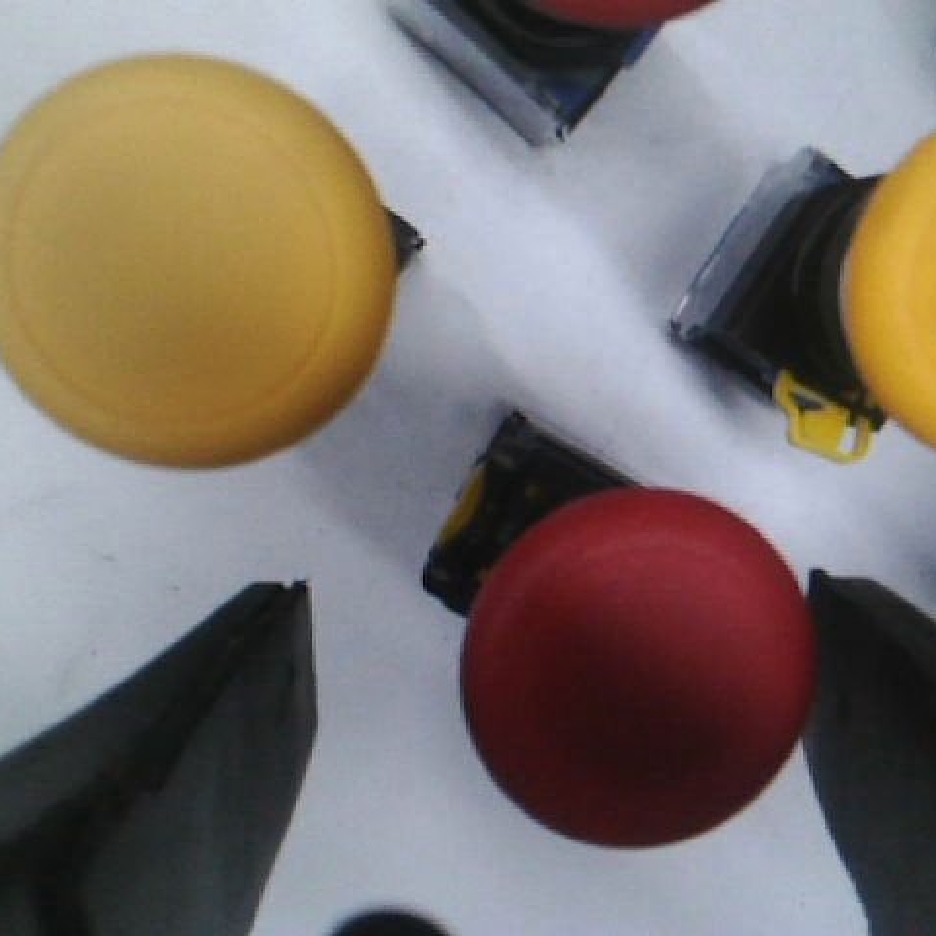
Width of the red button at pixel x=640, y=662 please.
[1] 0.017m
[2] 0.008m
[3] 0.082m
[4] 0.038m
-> [4]
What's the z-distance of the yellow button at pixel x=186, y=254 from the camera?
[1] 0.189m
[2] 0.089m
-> [2]
